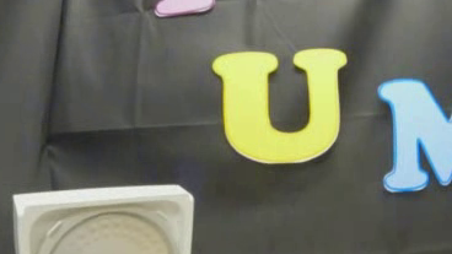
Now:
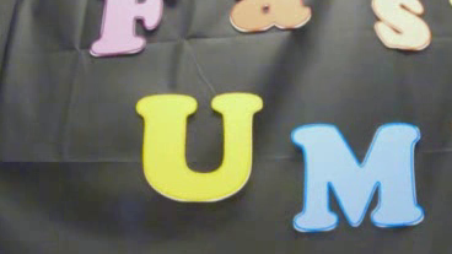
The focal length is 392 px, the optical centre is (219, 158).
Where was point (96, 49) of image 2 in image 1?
[162, 9]
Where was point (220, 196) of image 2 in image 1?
[308, 156]
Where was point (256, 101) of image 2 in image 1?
[339, 56]
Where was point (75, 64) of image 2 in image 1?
[140, 26]
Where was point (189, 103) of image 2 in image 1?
[270, 60]
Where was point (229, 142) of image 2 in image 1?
[314, 100]
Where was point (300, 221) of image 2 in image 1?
[390, 180]
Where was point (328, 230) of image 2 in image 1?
[419, 189]
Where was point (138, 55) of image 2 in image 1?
[207, 14]
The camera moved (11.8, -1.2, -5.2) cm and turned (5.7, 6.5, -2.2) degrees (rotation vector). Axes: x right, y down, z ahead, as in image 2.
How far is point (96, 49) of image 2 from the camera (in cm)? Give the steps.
Match in image 1: (162, 9)
Lens distortion: too large to triangulate
Depth by eye ≈ 123.9 cm
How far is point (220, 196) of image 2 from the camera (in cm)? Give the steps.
Match in image 1: (308, 156)
Lens distortion: too large to triangulate
Depth by eye ≈ 107.2 cm
